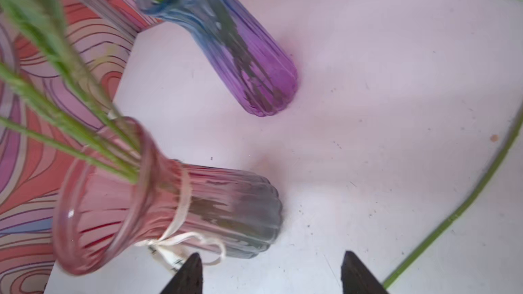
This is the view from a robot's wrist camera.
Is the pink vase at (x=109, y=213) closer to the image's left edge than to its right edge?
(A) yes
(B) no
A
Cropping away the upper part of the picture bit by bit, which of the pink vase at (x=109, y=213) or the purple vase at (x=255, y=68) is the last to remain?
(A) the pink vase
(B) the purple vase
A
Shifting my gaze from the purple vase at (x=255, y=68) to the pink vase at (x=109, y=213) in this shot, do my eyes move left or right?
(A) left
(B) right
A
